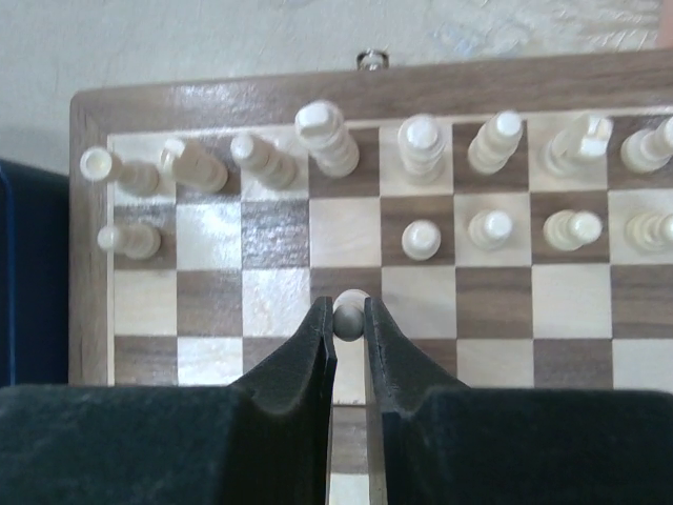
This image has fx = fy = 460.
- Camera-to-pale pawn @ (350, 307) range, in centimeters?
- About 13.5 cm
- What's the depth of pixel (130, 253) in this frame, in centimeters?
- About 19.8 cm
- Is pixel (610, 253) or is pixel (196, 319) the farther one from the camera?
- Pixel (196, 319)
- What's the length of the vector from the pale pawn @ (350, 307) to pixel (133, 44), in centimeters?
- About 19.7 cm
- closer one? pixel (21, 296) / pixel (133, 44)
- Pixel (21, 296)
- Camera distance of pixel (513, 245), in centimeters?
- About 18.4 cm
